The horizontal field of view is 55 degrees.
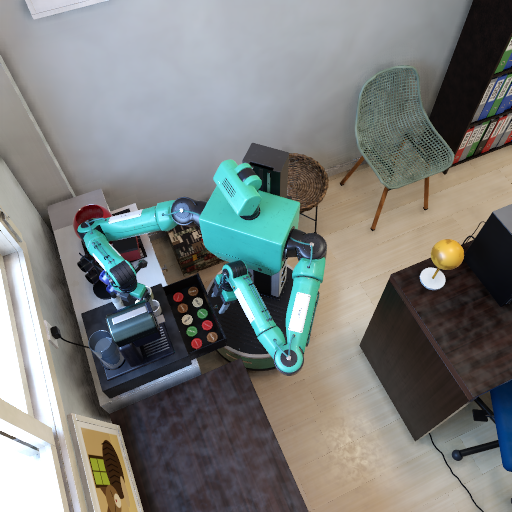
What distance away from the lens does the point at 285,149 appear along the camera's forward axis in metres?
2.911

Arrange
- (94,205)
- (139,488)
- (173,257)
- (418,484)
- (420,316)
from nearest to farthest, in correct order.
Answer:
1. (139,488)
2. (420,316)
3. (94,205)
4. (418,484)
5. (173,257)

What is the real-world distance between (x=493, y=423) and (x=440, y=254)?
3.962 ft

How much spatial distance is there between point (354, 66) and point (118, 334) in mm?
1884

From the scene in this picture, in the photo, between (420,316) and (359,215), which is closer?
(420,316)

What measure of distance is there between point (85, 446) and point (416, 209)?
95.41 inches

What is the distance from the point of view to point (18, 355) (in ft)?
4.947

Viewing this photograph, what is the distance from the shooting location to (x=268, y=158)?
174.3 centimetres

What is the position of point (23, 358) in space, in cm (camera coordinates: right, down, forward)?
(-73.1, 32.2, 153.9)

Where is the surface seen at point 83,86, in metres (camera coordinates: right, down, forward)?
(-0.720, -0.708, 2.044)

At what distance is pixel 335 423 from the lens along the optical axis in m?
2.474

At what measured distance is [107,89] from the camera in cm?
210.1

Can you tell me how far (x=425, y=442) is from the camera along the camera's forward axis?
7.936 ft

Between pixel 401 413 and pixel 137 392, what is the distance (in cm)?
134.6

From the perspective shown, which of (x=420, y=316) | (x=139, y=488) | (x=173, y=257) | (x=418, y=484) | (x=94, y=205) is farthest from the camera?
(x=173, y=257)

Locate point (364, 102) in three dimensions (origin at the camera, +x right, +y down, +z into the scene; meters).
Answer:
(0.635, -0.898, 2.865)

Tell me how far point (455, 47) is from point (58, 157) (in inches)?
88.02

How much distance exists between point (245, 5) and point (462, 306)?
151.8cm

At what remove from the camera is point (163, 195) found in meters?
2.791

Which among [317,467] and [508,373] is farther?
[317,467]

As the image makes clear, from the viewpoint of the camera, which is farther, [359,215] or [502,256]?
[359,215]

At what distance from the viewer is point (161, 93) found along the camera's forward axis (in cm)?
223.2

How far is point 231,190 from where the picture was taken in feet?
5.199
